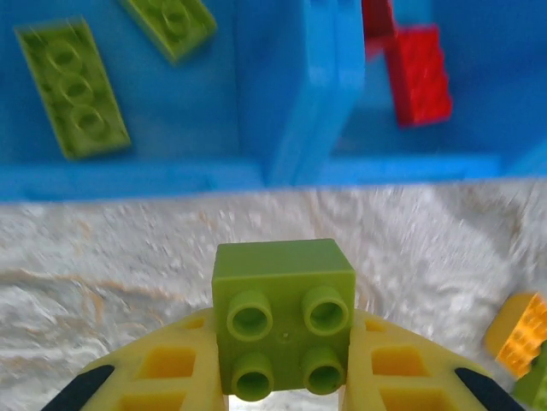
Q: is the lime green brick at pixel [282, 291] nearer to camera compared to the blue bin at pixel [170, 181]
A. Yes
B. No
A: A. Yes
Q: Tell me the distance between the lime green brick at pixel [282, 291] and the blue bin at pixel [170, 181].
A. 3.8 inches
B. 11.4 inches
C. 6.6 inches
A: A. 3.8 inches
Q: The surface at [314, 15] or the surface at [20, 333]: which one is farther away from the camera?
A. the surface at [20, 333]
B. the surface at [314, 15]
A: A. the surface at [20, 333]
Q: whats closer to the camera the surface at [72, 282] or the surface at [202, 180]
A. the surface at [72, 282]
B. the surface at [202, 180]
A: B. the surface at [202, 180]
Q: distance camera the surface at [260, 47]
A. 3.6 inches
B. 6.2 inches
C. 10.8 inches
D. 18.7 inches
A: B. 6.2 inches
Q: Range to the surface at [189, 148]?
A. 16.8 inches
B. 8.0 inches
C. 1.8 inches
D. 3.8 inches
A: B. 8.0 inches
Q: The surface at [72, 282] is how far from the surface at [62, 265]?
A: 0.4 inches
Q: Tell me the distance from the camera to the surface at [62, 265].
A. 65.0 inches
B. 7.4 inches
C. 31.5 inches
D. 15.3 inches
A: B. 7.4 inches
